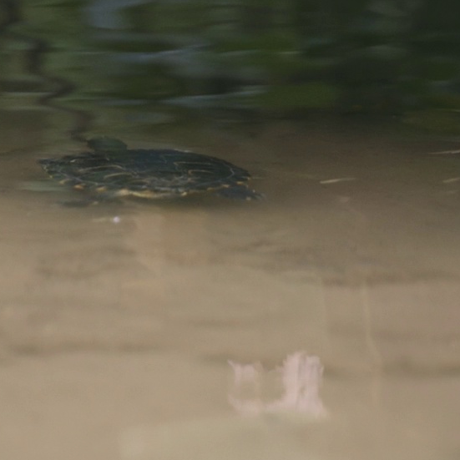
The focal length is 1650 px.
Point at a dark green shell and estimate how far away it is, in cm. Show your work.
Pixel: (149, 172)
Endpoints: (39, 161), (249, 179)
Apparent span = sqrt((249 - 39)^2 + (179 - 161)^2) = 211 px
Actual span ≈ 17.2 cm
Depth = focal length * actual span / apparent span = 1650 * 17.2 / 211 = 134.5 cm
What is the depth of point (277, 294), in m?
1.14
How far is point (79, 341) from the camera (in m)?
1.06
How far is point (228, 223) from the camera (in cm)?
127.6
